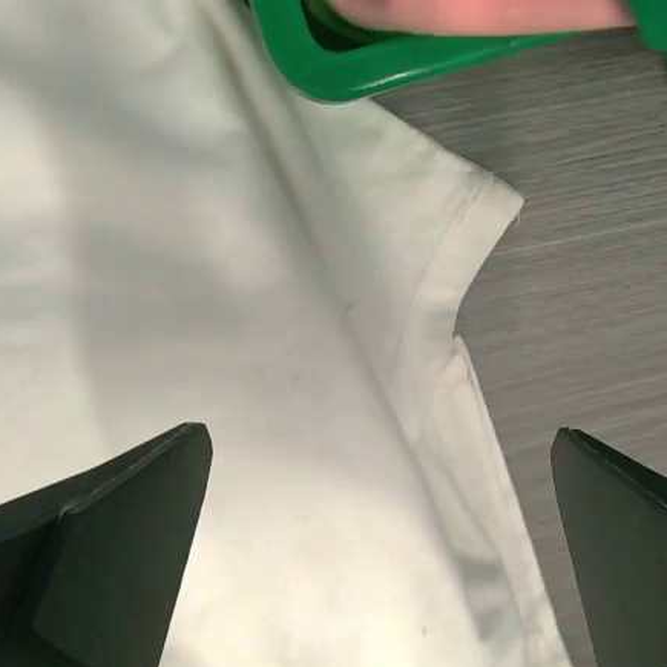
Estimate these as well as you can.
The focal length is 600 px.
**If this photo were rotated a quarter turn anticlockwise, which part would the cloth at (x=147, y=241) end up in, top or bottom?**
Bottom

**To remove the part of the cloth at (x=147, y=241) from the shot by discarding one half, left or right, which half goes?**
Left

